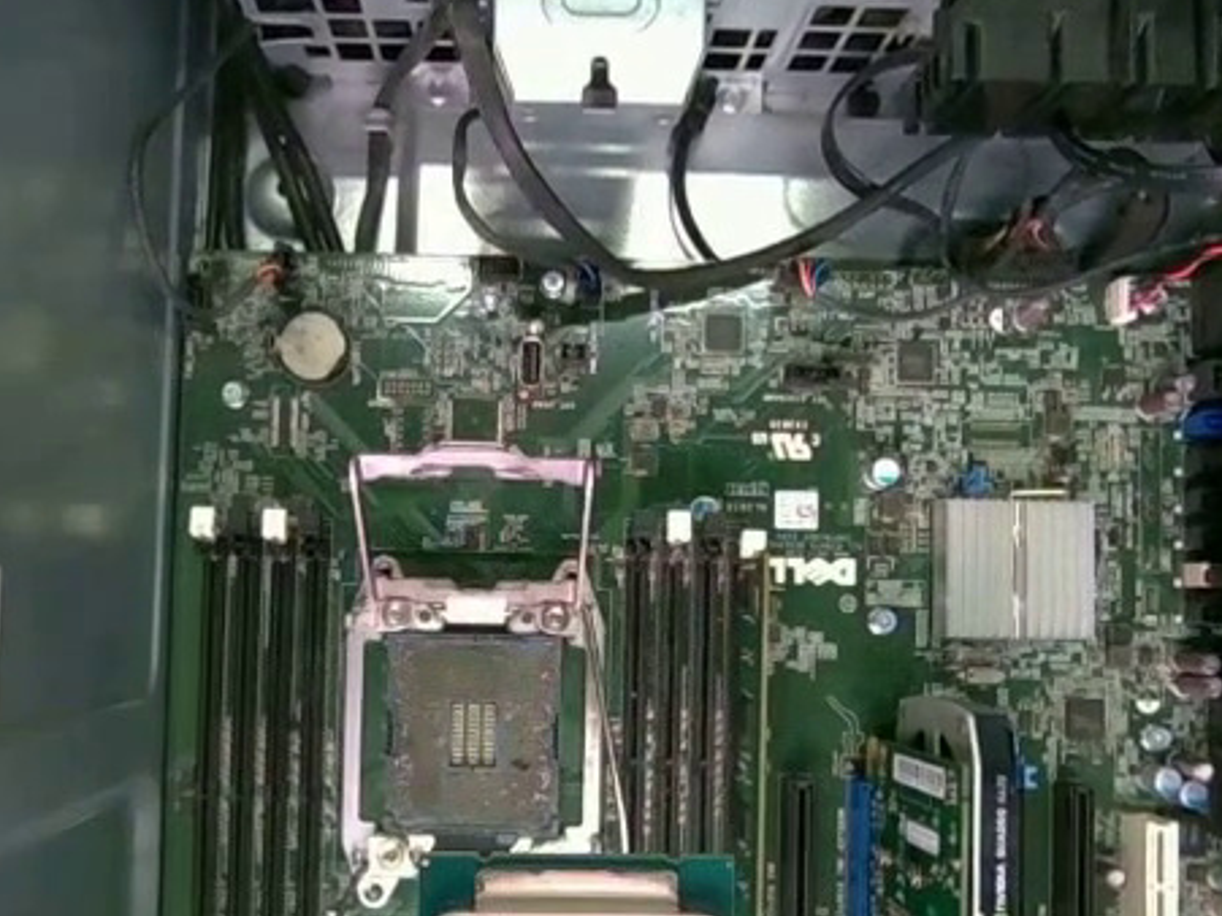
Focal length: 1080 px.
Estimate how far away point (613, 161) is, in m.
0.340
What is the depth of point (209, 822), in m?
0.314
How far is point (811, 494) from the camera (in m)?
0.321
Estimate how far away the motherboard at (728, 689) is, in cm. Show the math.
True span ~ 31.0 cm
Edge pixels: (173, 673), (1210, 703)
Span in the image = sqrt((1210 - 173)**2 + (703 - 673)**2) = 1037 px
Depth = focal length * true span / span in the image = 1080 * 31.0 / 1037 = 32.3 cm
